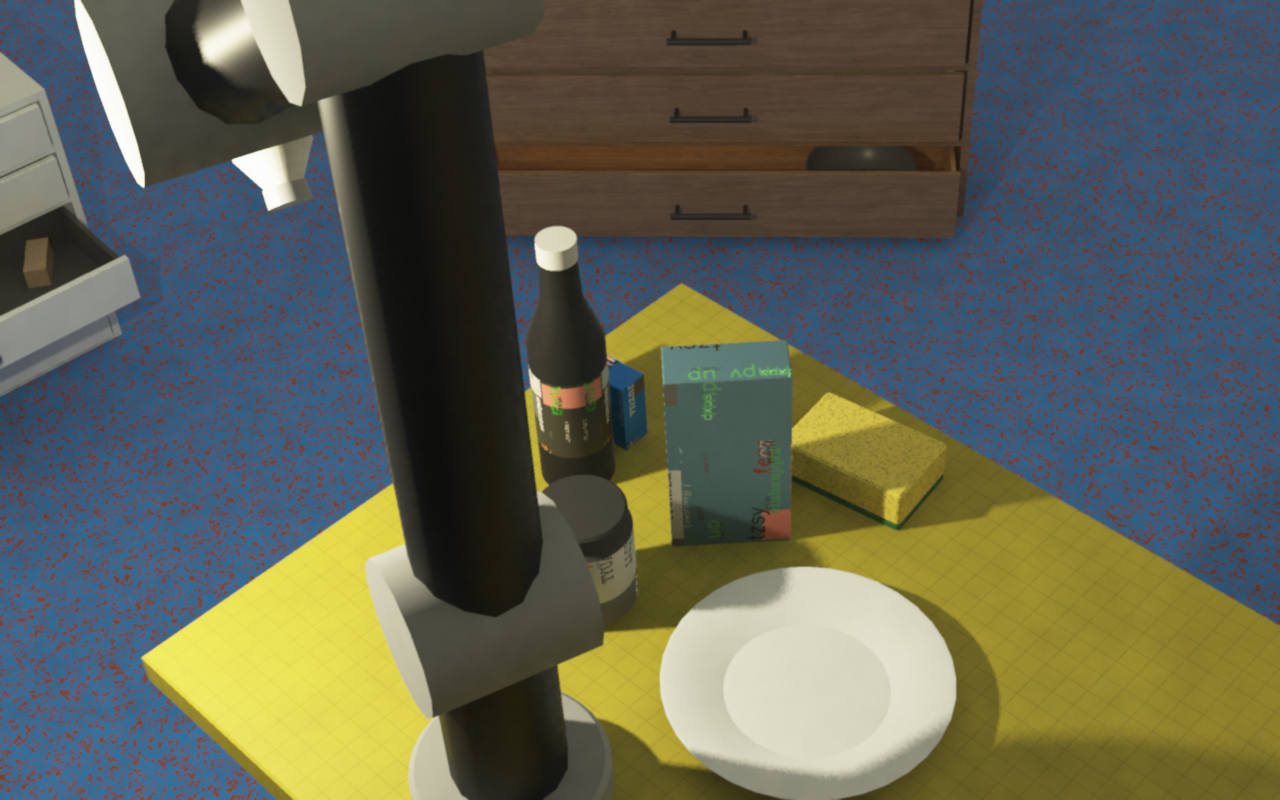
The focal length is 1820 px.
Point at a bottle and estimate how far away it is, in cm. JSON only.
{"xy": [568, 367], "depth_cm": 135.1}
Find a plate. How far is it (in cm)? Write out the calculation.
Location: (808, 683)
Opposite edges: (660, 683), (955, 683)
Span in pixels = 955 - 660 = 295 px
True span ≈ 20.5 cm
Depth = focal length × true span / span in pixels = 1820 × 20.5 / 295 = 126.5 cm
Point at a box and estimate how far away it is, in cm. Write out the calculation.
Location: (728, 442)
Opposite edges: (666, 446), (791, 440)
Span in pixels = √((791 - 666)² + (446 - 440)²) = 125 px
True span ≈ 9.1 cm
Depth = focal length × true span / span in pixels = 1820 × 9.1 / 125 = 132.5 cm
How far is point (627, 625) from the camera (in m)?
1.340
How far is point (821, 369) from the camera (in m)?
1.536
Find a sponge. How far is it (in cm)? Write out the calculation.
Location: (865, 460)
Opposite edges: (844, 505), (884, 417)
Span in pixels = √((884 - 844)² + (505 - 417)²) = 97 px
True span ≈ 7.8 cm
Depth = focal length × true span / span in pixels = 1820 × 7.8 / 97 = 146.4 cm
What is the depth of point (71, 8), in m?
3.894
